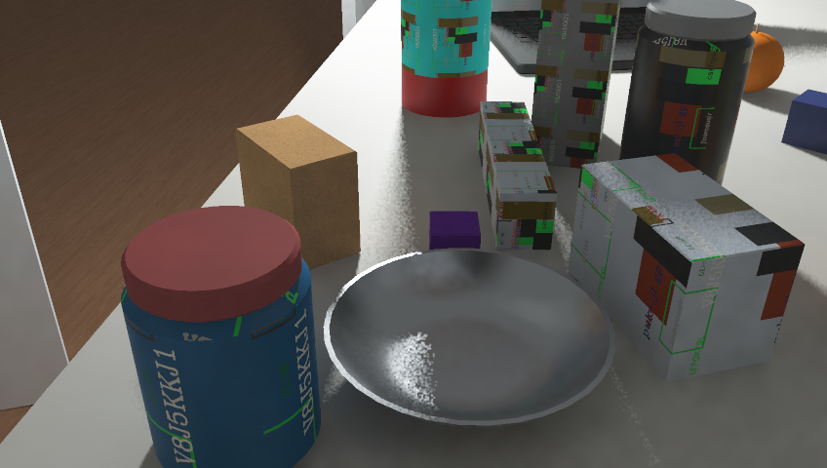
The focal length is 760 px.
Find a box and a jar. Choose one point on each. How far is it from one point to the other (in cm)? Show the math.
Box: at (303, 184), depth ≈ 47.4 cm
Jar: at (689, 82), depth ≈ 49.7 cm
Offset in the image plane ≈ 25.8 cm
Depth offset = 49.7 - 47.4 = 2.3 cm
Total distance = √(offset in the image plane² + depth offset²) = √(25.8² + 2.3²) = 25.9 cm
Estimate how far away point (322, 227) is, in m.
0.497
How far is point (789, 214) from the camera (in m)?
0.578
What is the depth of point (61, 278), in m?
1.959
